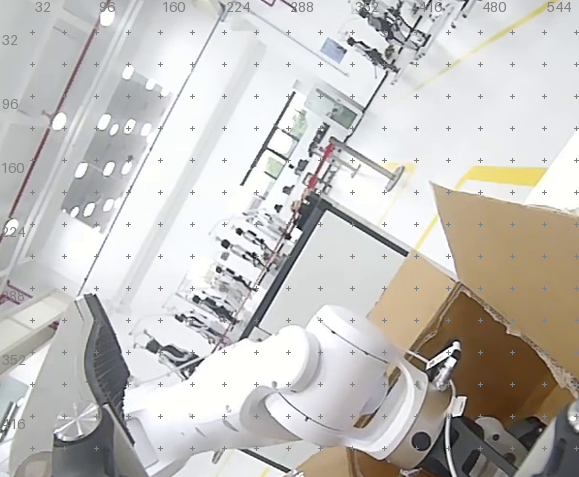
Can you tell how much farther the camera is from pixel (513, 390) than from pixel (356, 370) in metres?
0.16

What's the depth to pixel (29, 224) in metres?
5.03

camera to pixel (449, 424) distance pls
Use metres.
0.33

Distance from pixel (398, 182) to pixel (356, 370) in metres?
3.48

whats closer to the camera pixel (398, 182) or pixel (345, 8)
pixel (398, 182)

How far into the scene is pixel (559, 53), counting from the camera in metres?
2.44

